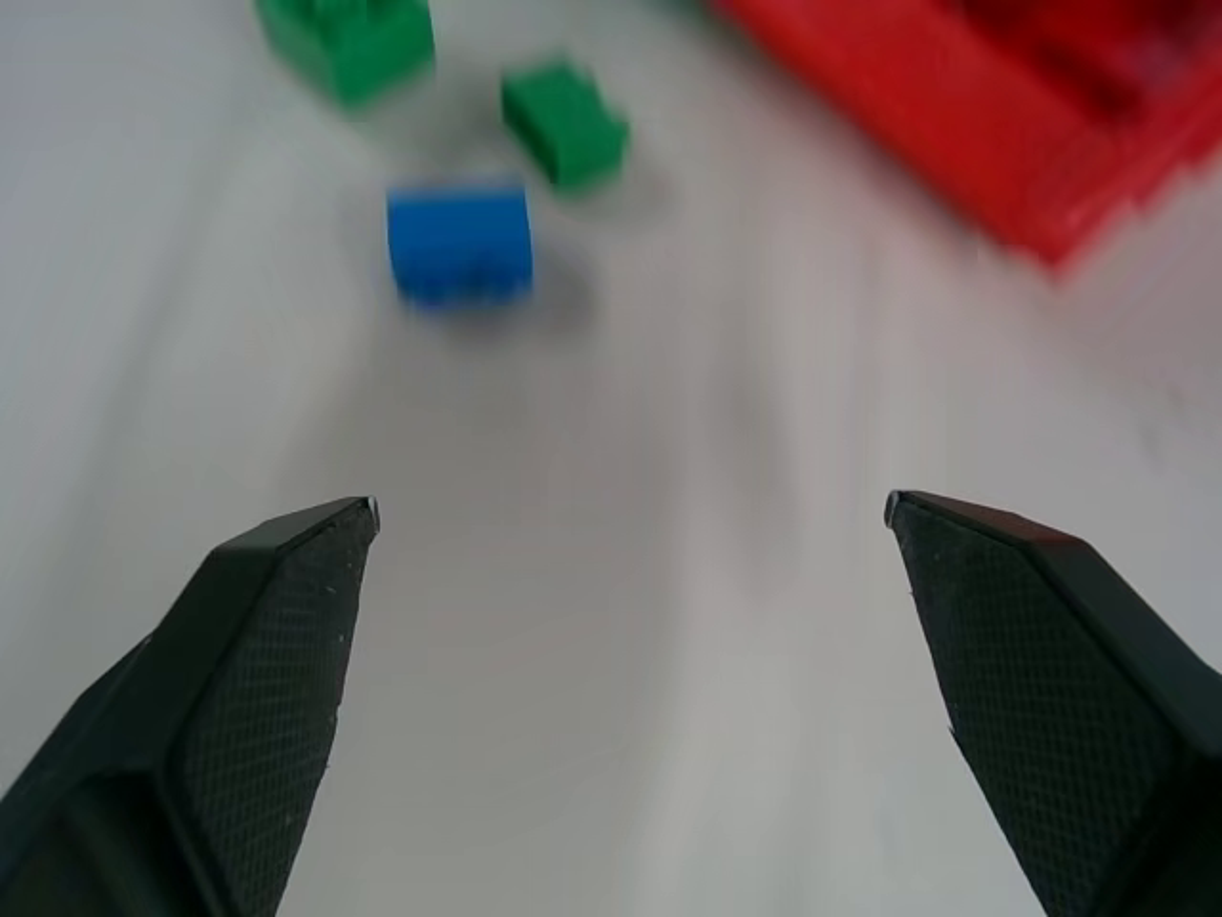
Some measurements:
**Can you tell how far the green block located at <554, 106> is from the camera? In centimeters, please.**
Somewhere near 18.6 cm.

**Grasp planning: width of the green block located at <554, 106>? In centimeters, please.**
Maybe 2.2 cm.

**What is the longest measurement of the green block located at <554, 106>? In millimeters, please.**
Roughly 32 mm.

